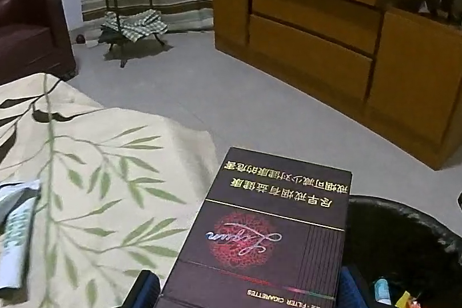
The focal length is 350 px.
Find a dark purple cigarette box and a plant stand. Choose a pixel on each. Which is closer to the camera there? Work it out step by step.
Dark purple cigarette box: at (246, 300), depth ~ 10.4 cm
Plant stand: at (110, 38), depth ~ 174.0 cm
Compare the depths: 10.4 < 174.0
Closer to the camera: dark purple cigarette box
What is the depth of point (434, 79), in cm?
96.5
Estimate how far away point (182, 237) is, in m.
0.185
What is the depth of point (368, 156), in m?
1.185
